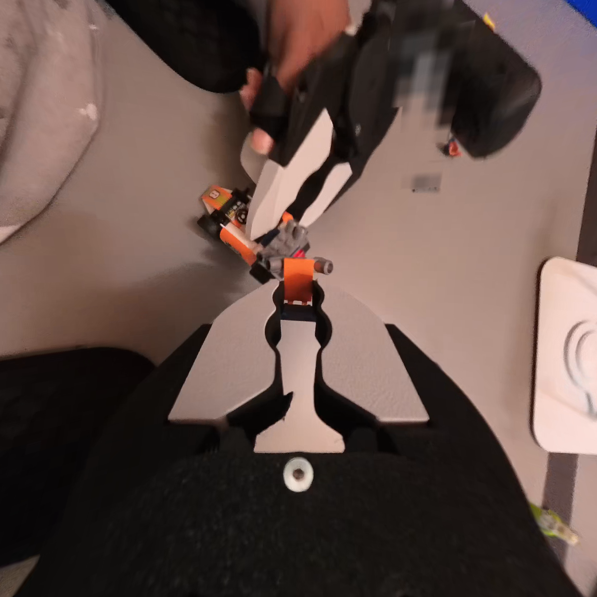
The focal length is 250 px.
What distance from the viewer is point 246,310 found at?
0.10 m

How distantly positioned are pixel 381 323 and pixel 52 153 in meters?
0.25

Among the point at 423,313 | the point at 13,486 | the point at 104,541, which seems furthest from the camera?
the point at 423,313

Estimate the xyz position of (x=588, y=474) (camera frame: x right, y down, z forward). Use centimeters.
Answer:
(35.0, 21.2, 30.2)

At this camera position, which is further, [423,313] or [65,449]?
[423,313]

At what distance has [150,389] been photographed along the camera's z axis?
70 mm

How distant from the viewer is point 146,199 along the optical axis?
207mm

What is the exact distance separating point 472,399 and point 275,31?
1.178ft

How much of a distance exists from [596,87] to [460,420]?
58.8 centimetres

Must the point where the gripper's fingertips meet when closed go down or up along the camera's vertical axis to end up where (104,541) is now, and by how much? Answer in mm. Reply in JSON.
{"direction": "down", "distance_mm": 48}

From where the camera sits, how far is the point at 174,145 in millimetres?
215

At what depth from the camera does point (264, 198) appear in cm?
16.3

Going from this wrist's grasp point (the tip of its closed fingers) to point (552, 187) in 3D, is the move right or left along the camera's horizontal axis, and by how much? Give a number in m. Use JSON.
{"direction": "right", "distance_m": 0.327}

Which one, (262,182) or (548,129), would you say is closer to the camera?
(262,182)

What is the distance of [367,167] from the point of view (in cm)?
26.0

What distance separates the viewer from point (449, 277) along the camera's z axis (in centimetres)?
27.4

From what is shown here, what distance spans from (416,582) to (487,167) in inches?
15.31

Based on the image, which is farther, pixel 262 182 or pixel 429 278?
pixel 429 278

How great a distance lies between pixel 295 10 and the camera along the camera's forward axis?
0.471ft

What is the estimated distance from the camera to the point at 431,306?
0.872 ft

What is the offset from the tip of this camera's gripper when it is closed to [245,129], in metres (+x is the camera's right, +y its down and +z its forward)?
(-0.049, -0.148, 0.087)

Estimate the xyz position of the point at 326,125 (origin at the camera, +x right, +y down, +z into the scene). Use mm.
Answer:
(17, -107, 154)

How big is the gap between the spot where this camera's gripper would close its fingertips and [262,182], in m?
0.07

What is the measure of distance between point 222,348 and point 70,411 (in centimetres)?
16.3

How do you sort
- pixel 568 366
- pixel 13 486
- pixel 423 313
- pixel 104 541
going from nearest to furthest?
pixel 104 541, pixel 13 486, pixel 423 313, pixel 568 366

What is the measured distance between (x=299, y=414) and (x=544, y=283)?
0.33m

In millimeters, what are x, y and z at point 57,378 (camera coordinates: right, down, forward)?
(-161, 53, 167)
